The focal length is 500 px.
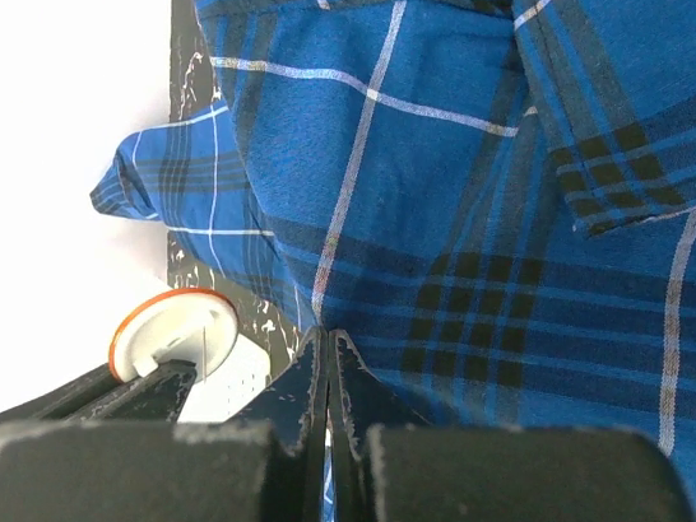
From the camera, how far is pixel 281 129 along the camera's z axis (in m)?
0.151

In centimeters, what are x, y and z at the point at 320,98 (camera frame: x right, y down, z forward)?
(-0.8, -4.9, 15.1)

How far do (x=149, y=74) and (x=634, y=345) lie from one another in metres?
0.588

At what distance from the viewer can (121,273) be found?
631 millimetres

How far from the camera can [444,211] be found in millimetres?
161

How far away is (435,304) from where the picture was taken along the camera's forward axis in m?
0.157

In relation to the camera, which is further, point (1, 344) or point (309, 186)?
point (1, 344)

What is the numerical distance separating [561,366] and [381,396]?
71 millimetres

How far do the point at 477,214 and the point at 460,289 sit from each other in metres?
0.024

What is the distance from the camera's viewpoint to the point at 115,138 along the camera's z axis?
1.885ft

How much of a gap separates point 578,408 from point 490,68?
0.340 ft

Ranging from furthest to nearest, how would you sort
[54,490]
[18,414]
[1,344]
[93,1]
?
[1,344], [93,1], [18,414], [54,490]

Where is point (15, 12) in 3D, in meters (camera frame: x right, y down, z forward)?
(-0.323, -0.242, 0.478)

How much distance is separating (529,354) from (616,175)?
0.054m

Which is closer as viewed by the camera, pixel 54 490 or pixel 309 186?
pixel 54 490

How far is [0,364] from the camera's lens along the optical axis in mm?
580

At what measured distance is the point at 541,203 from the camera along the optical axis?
0.151 m

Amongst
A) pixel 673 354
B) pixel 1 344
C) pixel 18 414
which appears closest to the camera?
pixel 673 354

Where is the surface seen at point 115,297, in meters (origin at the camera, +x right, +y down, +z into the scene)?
(-0.291, 0.046, 0.614)

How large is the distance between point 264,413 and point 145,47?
58.9 centimetres

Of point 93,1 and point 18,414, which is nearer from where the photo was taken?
point 18,414

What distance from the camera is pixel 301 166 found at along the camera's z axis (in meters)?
0.148

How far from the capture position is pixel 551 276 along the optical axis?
0.488 ft
